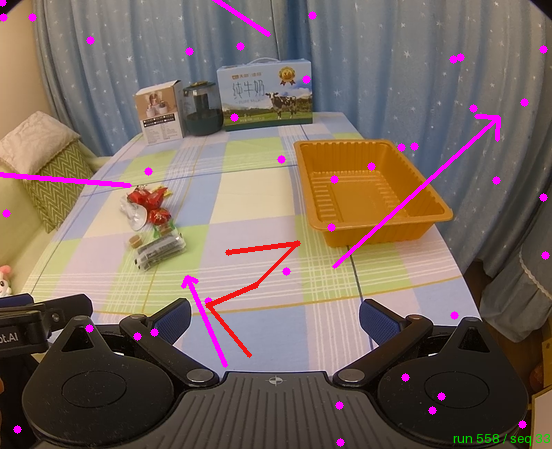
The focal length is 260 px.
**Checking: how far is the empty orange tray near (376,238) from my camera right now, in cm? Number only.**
35.5

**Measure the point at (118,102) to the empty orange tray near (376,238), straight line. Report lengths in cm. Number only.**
145.2

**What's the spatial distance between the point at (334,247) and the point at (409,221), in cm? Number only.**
11.8

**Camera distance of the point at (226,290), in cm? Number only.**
33.6

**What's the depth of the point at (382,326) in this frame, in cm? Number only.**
10.3

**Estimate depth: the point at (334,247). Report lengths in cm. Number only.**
37.7

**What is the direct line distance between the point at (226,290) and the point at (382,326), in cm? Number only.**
26.0

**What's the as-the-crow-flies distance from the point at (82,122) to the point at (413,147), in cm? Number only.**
180.1

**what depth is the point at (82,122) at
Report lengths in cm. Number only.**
114.7

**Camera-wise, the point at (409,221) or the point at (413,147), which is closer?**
point at (409,221)

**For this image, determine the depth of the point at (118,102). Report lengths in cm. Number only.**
108.1

